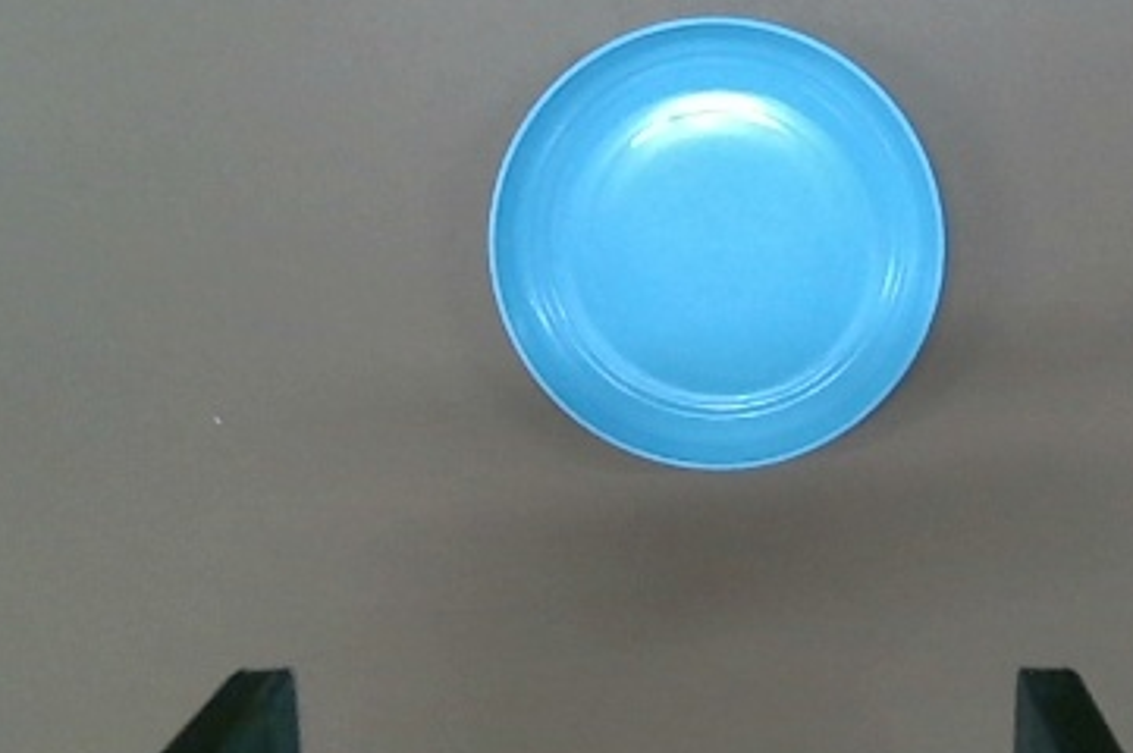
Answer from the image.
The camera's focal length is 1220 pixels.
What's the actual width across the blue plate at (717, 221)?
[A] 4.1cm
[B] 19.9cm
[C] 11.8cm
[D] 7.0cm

[B]

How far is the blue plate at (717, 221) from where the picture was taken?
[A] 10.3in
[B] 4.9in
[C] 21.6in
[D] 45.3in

[C]

